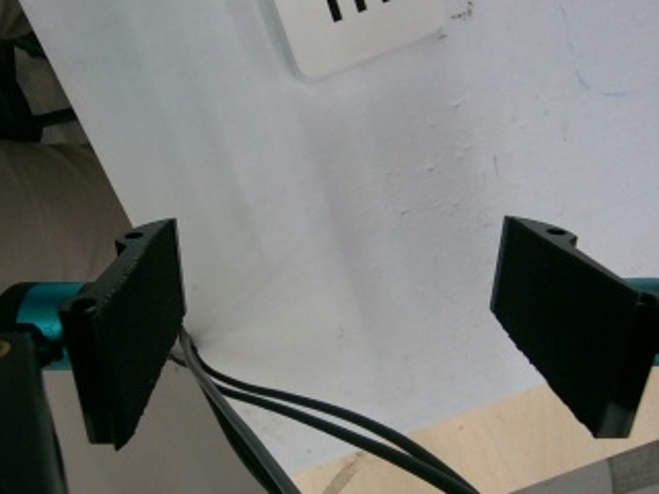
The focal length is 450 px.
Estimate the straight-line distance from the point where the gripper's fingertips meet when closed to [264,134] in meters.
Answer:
0.187

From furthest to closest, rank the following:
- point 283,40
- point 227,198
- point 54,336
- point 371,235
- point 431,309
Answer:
point 431,309 → point 371,235 → point 227,198 → point 283,40 → point 54,336

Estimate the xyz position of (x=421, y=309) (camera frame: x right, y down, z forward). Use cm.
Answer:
(6.5, 4.5, 32.9)

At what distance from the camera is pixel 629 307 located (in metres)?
0.073

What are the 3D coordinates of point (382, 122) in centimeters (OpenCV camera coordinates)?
(3.3, -7.9, 28.7)

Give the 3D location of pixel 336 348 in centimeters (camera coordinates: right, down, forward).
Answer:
(0.5, 7.4, 32.9)

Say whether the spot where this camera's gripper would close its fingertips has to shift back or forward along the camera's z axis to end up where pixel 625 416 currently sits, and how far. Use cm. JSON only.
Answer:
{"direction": "back", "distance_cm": 3.3}

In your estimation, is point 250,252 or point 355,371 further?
point 355,371

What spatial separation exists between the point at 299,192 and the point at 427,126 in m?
0.092

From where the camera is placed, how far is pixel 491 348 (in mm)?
347

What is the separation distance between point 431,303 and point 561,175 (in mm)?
122

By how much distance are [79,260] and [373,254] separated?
0.273m

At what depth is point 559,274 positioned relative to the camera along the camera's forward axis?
0.292 ft

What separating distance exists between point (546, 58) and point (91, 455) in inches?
48.35

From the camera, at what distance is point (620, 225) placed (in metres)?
0.331

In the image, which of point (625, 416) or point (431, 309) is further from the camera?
point (431, 309)

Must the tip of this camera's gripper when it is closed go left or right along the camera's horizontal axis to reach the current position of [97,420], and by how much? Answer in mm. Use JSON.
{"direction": "left", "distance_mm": 38}

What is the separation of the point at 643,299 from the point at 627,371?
13mm

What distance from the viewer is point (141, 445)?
1.069 meters

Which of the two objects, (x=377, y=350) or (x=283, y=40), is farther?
(x=377, y=350)

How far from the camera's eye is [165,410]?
105.1 centimetres

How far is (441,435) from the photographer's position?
1.275ft

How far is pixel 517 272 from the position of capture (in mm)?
103

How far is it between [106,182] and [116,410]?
1.233 feet

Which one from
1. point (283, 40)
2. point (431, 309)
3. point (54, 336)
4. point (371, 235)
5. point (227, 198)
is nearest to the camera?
point (54, 336)

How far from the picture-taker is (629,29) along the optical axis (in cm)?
29.3

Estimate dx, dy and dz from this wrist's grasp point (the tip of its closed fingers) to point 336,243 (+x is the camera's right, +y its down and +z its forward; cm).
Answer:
(0.5, -0.8, 19.3)
